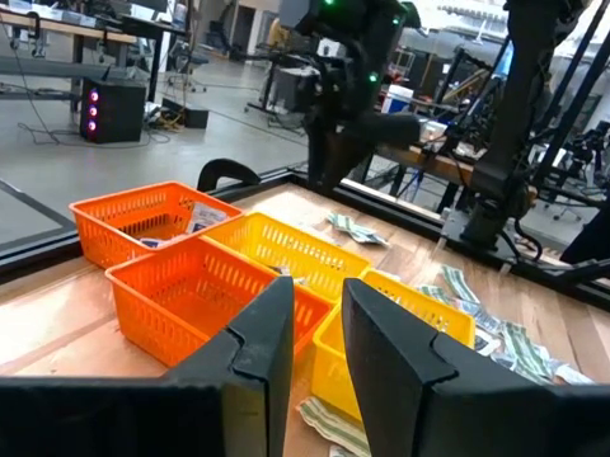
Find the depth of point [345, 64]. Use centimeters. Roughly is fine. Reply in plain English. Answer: Roughly 42 centimetres.
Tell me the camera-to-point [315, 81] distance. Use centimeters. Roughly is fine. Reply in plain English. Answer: Around 42 centimetres.
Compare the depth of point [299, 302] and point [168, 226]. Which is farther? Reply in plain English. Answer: The more distant is point [168, 226].
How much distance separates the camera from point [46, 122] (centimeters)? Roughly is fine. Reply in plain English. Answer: Its depth is about 297 centimetres.
